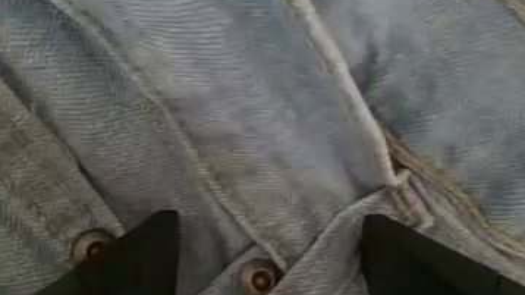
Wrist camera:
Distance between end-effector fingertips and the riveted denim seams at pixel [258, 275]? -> Around 0.4 in, I'd say.
